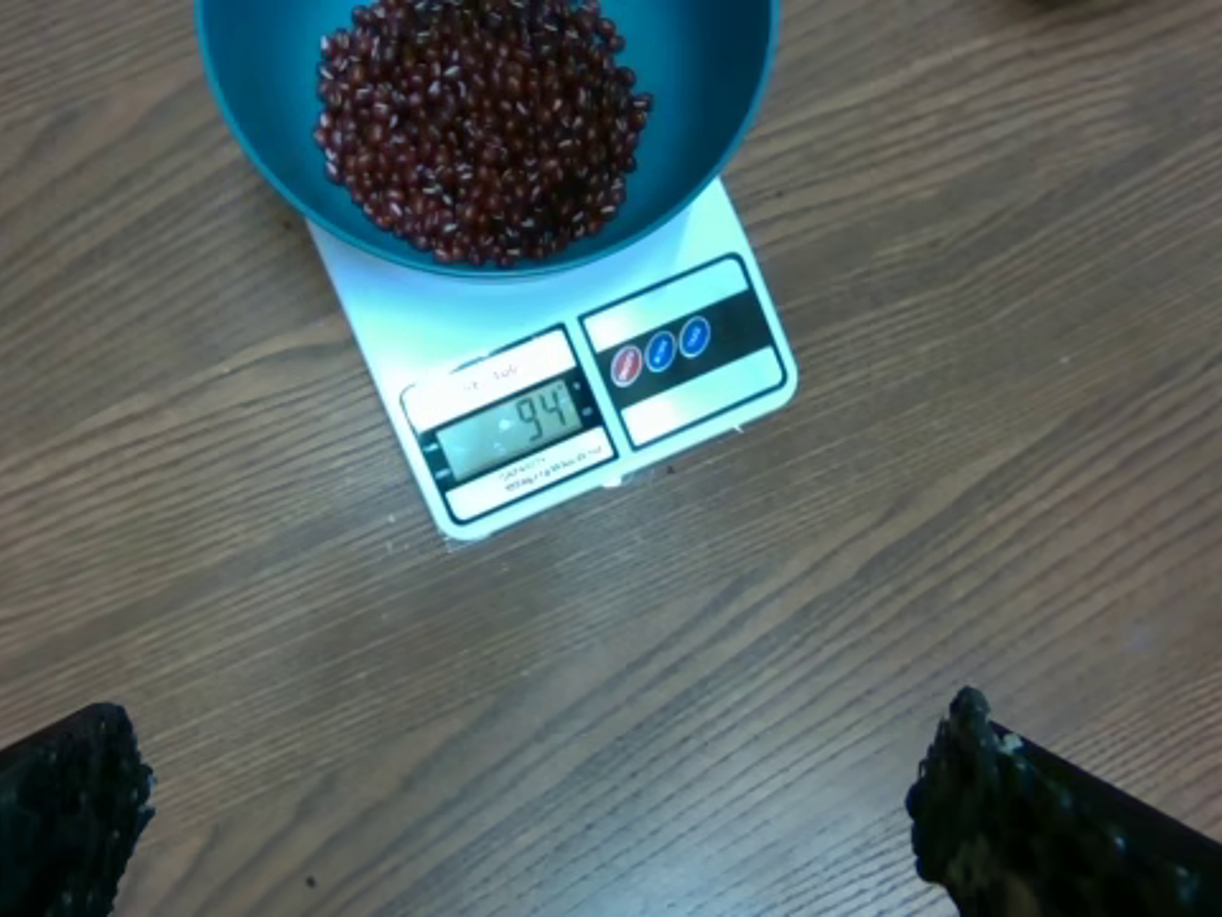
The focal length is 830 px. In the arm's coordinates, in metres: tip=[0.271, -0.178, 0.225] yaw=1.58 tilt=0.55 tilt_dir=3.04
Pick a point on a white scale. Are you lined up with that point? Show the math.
White scale: at (596, 393)
Where the gripper would land: (504, 598)
Gap right in the image ≈ 0.034 m
Gap up in the image ≈ 0.079 m
Image right, in the arm's axes = (cos(yaw), sin(yaw)) = (cos(1.58), sin(1.58)) = (-0.009, 1.000)
Image up, in the arm's axes = (-sin(yaw), cos(yaw)) = (-1.000, -0.009)
Move = gap right × image right + gap up × image up = 0.034 × (-0.009, 1.000) + 0.079 × (-1.000, -0.009) = (-0.079, 0.033) m
Goal = tip + move = (0.271, -0.178) + (-0.079, 0.033) = (0.192, -0.145) m
Distance to move = √((-0.079)² + 0.033²) = 0.086 m
Lined up (within 0.02 m)? 0.086 ≥ 0.02, so no
